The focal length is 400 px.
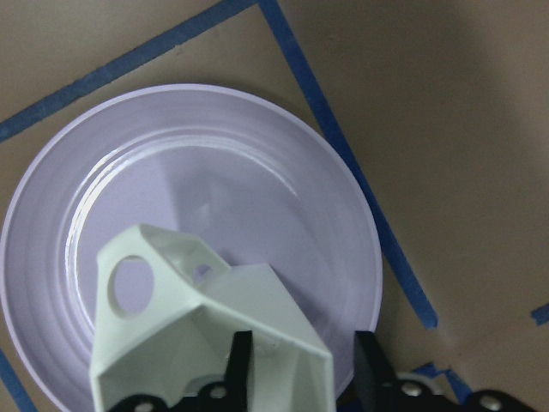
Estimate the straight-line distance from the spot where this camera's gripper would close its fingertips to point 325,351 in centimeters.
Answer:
0.8

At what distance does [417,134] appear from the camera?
0.243 metres

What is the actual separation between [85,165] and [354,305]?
0.182m

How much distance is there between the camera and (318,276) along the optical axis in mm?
248

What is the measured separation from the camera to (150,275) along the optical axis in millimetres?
251

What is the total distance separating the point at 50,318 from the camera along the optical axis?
0.241m

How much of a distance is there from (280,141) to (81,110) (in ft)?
0.408

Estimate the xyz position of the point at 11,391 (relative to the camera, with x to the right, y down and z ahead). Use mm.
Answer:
(-177, 124, 261)

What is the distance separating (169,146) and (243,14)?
9.1 cm

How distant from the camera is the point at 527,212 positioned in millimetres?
247

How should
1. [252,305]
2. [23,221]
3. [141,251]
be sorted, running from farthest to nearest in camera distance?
[23,221]
[141,251]
[252,305]

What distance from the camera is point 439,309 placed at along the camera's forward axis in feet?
0.832

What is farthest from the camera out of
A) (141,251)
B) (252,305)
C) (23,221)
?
(23,221)

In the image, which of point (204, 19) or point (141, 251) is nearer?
point (141, 251)

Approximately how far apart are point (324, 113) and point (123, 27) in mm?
132

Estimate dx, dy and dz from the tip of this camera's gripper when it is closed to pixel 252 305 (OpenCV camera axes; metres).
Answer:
(-0.023, -0.015, 0.011)

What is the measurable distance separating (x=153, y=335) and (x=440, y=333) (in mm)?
185

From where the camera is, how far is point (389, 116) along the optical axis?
24.2 cm

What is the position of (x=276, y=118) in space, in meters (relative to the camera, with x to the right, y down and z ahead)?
(-0.001, -0.050, 0.229)

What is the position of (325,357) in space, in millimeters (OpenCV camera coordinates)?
(19, 60, 155)

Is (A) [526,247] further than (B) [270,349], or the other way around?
(A) [526,247]

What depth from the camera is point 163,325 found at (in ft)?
0.520

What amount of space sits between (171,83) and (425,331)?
0.223 meters

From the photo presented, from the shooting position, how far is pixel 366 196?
246 millimetres

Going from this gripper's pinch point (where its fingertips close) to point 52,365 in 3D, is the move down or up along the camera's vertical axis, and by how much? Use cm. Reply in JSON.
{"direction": "down", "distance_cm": 4.0}

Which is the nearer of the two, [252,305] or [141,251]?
[252,305]

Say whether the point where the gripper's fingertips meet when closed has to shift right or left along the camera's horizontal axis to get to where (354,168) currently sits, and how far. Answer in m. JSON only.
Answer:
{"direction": "right", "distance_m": 0.035}
